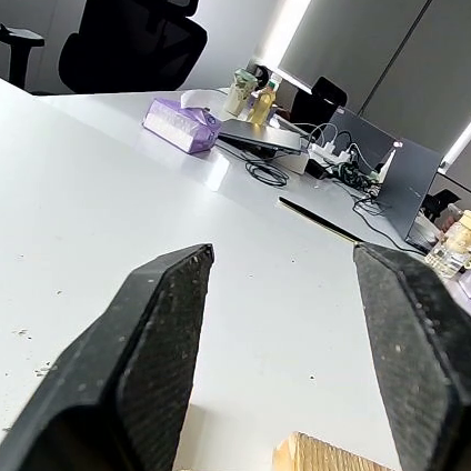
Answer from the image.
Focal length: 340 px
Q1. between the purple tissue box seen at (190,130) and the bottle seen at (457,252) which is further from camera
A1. bottle

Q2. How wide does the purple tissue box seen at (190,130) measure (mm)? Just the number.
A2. 69

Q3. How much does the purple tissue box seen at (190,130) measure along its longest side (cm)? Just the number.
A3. 12.9

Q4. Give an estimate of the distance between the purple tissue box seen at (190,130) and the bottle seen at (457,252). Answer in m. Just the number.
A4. 0.636

